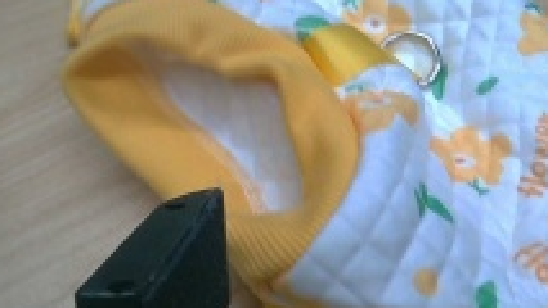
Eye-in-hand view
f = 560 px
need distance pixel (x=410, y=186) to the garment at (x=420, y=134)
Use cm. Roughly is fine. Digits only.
2

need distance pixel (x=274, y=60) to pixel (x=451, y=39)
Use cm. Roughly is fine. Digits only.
8

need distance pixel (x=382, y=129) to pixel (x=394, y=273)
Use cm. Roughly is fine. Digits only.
4

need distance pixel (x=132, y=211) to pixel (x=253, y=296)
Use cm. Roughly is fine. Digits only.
5

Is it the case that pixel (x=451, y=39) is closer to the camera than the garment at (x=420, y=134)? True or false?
False

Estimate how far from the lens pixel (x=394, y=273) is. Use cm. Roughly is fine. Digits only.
13

